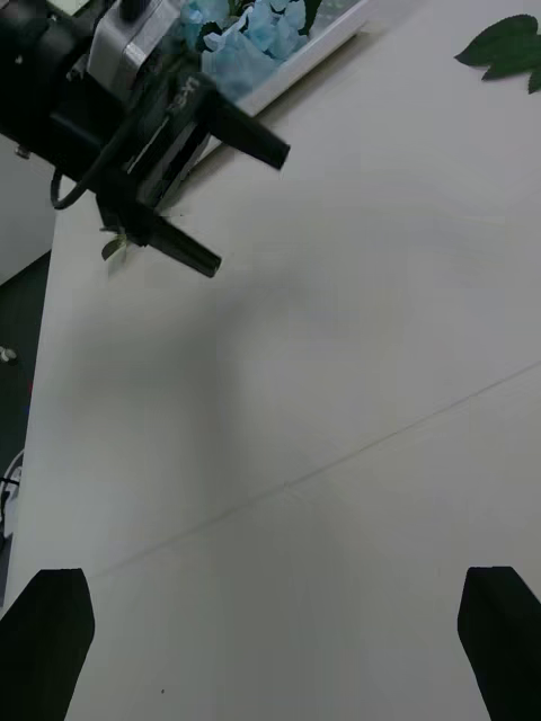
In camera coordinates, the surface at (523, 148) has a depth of 33.6 centimetres.
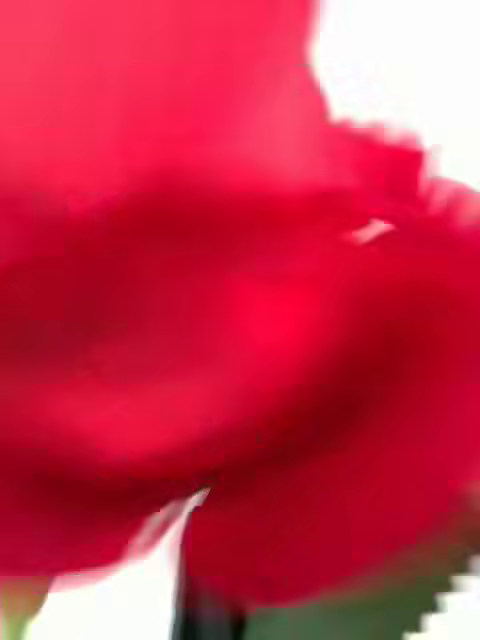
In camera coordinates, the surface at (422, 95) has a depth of 9.5 centimetres.
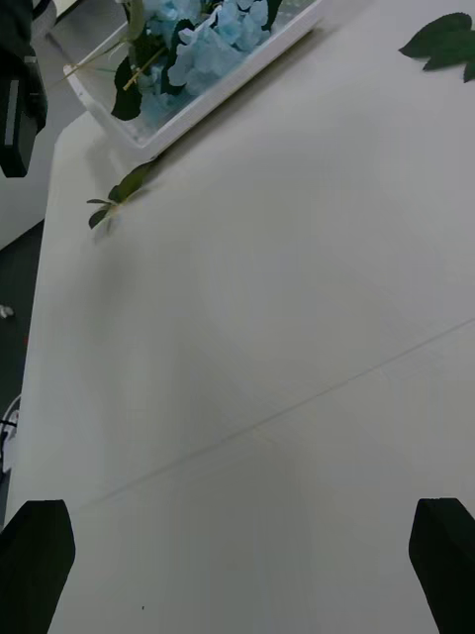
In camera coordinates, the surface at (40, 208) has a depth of 245.7 centimetres.
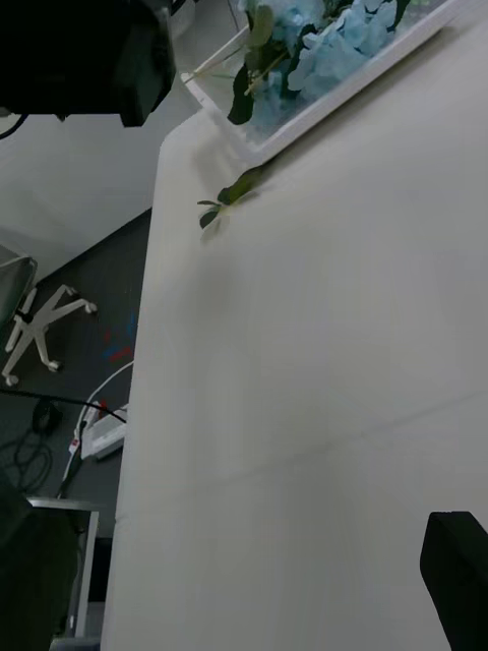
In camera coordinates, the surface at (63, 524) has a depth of 9.7 centimetres.
